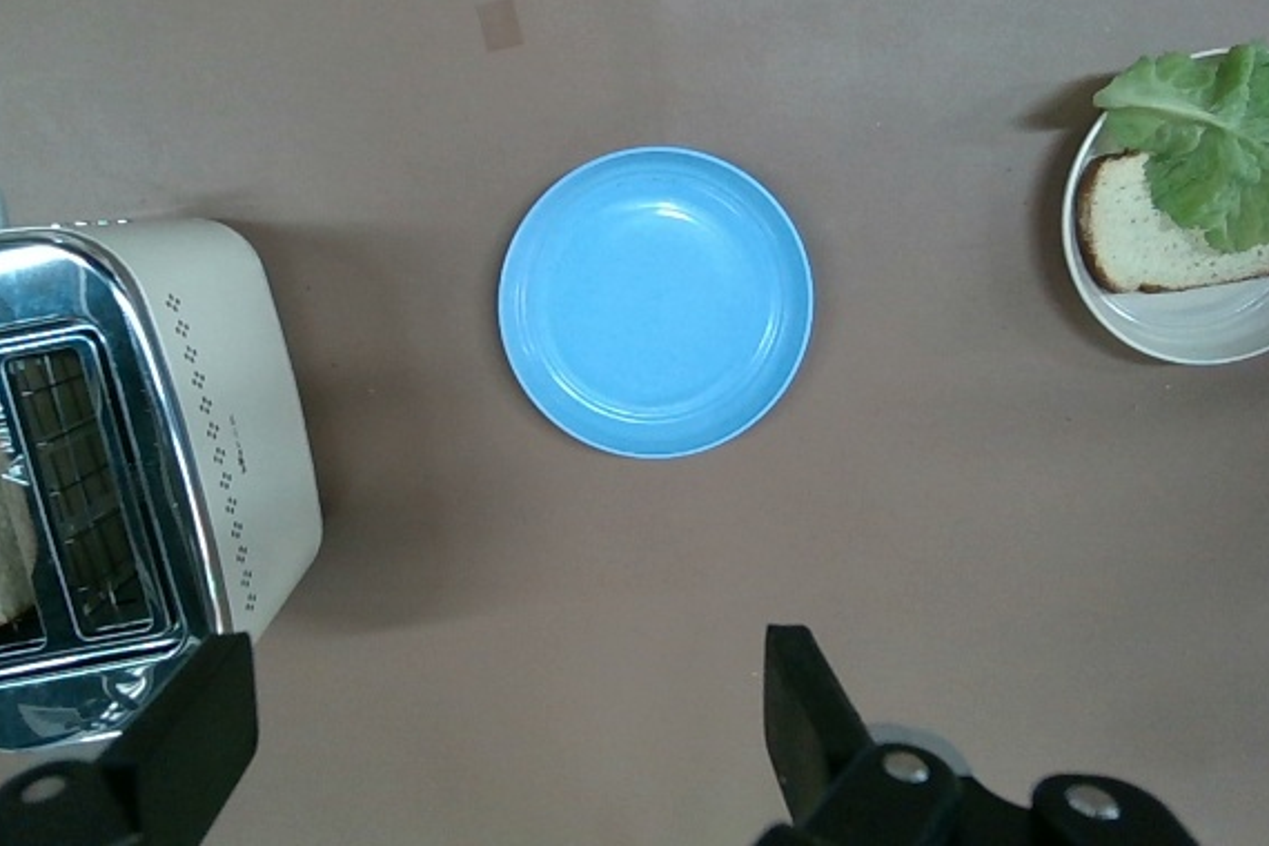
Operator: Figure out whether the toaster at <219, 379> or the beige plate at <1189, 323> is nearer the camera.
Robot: the toaster
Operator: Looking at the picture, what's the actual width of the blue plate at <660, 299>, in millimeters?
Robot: 200 millimeters
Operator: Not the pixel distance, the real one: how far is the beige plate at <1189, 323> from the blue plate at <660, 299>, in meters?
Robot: 0.348 meters
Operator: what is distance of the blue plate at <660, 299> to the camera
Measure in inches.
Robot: 22.0 inches
